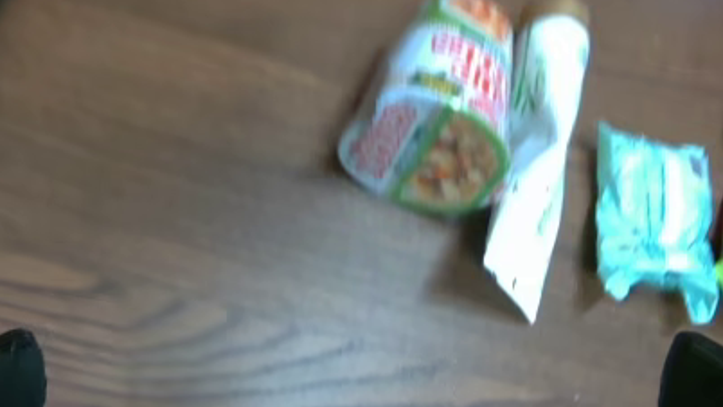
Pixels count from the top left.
What distance lies between the teal packet and the tips of the gripper? In metres, please. 0.33
